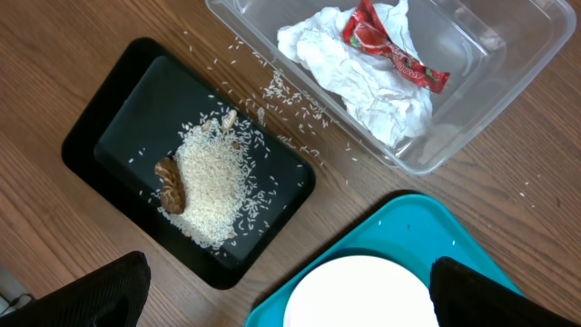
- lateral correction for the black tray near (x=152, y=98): left
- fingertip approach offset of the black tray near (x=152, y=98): 0.301 metres
